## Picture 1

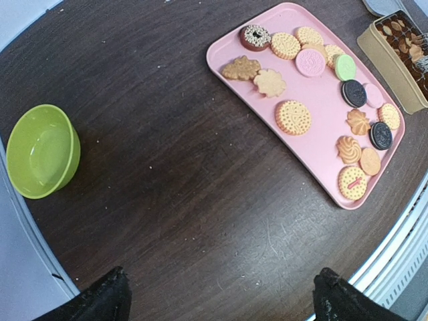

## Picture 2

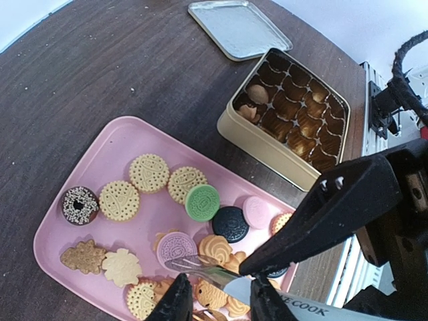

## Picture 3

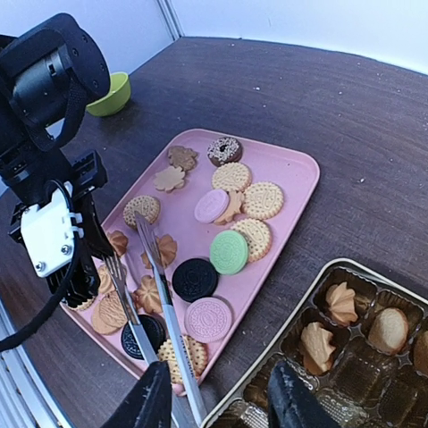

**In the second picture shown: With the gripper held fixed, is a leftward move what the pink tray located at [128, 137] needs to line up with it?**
no

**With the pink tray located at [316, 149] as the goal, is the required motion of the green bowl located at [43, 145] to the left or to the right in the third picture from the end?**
right

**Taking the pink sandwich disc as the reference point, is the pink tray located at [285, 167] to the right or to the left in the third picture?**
right

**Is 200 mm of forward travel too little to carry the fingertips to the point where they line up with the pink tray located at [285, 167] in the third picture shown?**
yes

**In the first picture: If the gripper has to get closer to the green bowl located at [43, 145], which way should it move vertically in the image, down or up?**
up

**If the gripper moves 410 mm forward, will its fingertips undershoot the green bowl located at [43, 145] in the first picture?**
no

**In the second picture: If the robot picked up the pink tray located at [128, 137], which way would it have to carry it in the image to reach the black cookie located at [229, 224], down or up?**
down

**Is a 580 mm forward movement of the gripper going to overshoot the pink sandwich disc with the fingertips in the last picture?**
yes

